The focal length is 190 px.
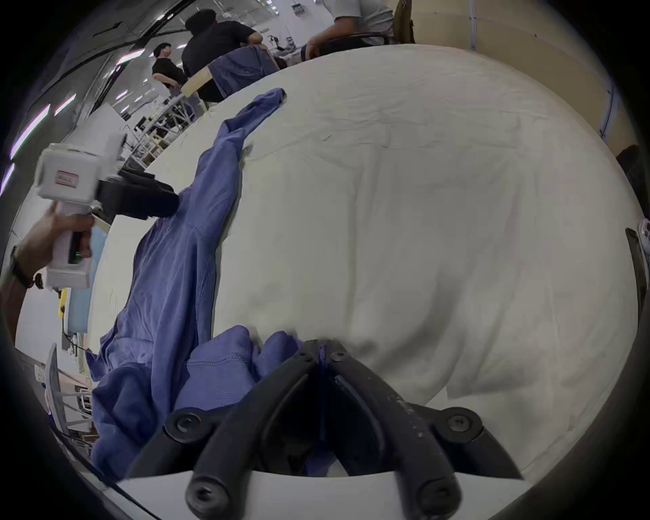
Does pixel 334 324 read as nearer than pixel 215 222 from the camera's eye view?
Yes

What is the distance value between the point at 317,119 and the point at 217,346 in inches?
10.07

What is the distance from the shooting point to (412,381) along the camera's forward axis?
79 mm

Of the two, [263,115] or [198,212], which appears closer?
[198,212]

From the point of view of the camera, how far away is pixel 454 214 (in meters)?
0.103

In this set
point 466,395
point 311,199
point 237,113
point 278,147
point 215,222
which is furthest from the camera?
point 237,113

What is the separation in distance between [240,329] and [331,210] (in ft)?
0.338

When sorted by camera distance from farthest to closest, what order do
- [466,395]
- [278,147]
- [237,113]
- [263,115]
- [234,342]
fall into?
1. [237,113]
2. [263,115]
3. [278,147]
4. [234,342]
5. [466,395]

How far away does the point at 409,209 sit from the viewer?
0.115m

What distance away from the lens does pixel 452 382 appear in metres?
0.071

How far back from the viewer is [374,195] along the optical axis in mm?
127

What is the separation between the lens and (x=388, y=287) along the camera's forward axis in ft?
0.333

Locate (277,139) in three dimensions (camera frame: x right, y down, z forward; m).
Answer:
(-0.059, -0.149, 0.203)

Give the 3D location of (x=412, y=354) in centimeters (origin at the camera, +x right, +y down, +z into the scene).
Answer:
(4.4, 4.8, 8.4)

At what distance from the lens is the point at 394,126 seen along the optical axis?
0.496ft

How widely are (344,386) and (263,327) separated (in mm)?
69

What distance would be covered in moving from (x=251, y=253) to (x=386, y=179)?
116mm

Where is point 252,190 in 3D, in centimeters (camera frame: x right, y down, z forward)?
(-7.3, -7.0, 17.5)

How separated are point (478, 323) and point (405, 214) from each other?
0.079m

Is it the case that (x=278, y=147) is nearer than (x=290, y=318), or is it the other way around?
(x=290, y=318)

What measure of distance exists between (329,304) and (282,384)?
53mm

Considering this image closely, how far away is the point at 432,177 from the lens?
4.64 inches

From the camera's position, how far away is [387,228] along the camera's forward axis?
0.377ft
